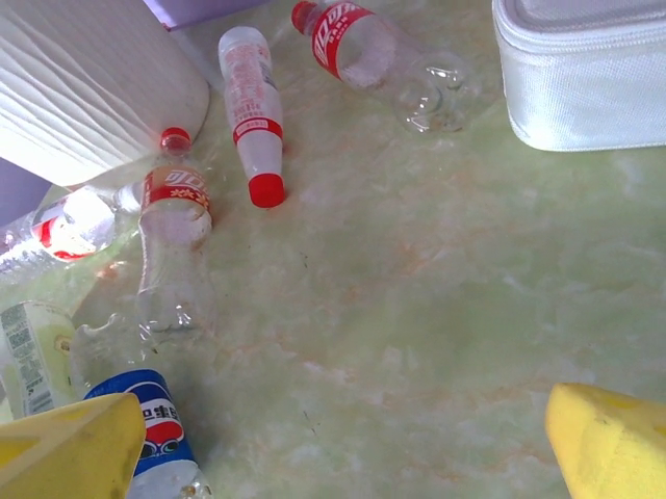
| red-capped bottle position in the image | [253, 114] |
